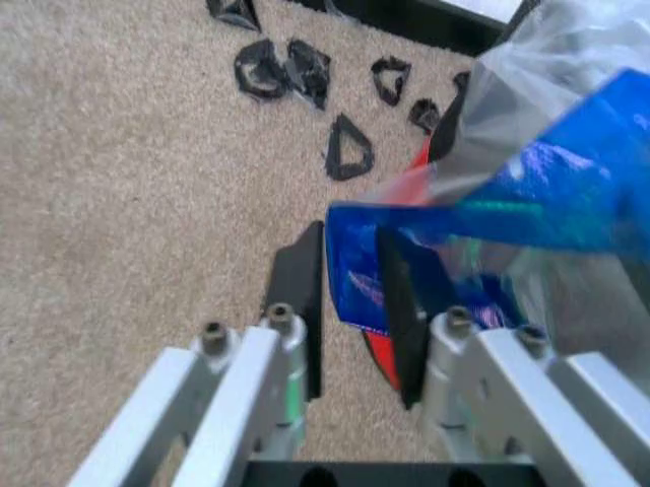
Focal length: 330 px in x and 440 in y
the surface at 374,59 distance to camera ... 17.5 inches
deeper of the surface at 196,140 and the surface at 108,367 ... the surface at 196,140
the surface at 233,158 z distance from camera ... 14.0 inches
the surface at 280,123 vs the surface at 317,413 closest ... the surface at 317,413
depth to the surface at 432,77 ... 18.4 inches
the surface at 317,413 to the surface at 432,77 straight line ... 14.6 inches
